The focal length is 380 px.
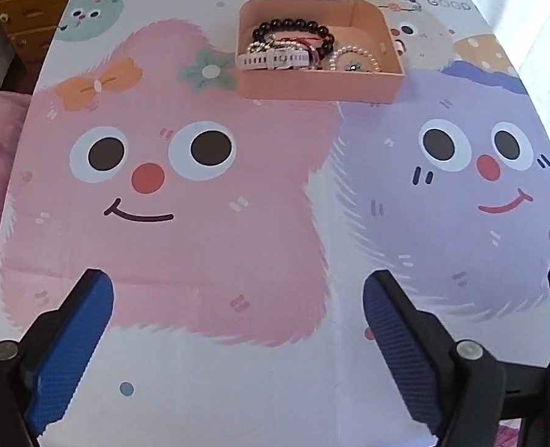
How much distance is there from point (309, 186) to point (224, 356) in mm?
176

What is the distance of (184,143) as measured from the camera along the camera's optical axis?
375mm

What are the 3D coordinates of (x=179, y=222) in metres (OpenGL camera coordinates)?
(-0.089, 0.000, -0.345)

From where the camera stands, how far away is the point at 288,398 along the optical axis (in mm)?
297

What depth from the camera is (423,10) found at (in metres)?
0.476

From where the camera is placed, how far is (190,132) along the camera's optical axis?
14.97 inches

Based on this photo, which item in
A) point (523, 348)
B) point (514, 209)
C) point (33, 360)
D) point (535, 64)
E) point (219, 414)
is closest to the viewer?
point (33, 360)

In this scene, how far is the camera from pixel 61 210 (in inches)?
13.48

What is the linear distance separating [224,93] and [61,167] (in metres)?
0.201

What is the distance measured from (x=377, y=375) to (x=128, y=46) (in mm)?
472

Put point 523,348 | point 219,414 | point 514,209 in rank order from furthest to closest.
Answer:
point 514,209 > point 523,348 > point 219,414

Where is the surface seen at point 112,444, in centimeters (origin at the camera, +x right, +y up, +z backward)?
(-13.5, -20.3, -27.1)

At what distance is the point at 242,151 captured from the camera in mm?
375

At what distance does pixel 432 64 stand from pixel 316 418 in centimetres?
43.0

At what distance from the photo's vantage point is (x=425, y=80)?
0.422m

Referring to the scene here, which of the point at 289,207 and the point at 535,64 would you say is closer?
the point at 289,207

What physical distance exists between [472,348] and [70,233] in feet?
1.169

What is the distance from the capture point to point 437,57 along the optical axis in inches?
17.28

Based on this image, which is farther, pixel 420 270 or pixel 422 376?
pixel 420 270

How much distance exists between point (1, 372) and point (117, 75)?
0.425m

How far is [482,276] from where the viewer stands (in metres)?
0.338

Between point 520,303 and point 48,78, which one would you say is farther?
point 48,78

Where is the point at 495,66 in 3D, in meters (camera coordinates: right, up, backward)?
(0.325, 0.209, -0.442)
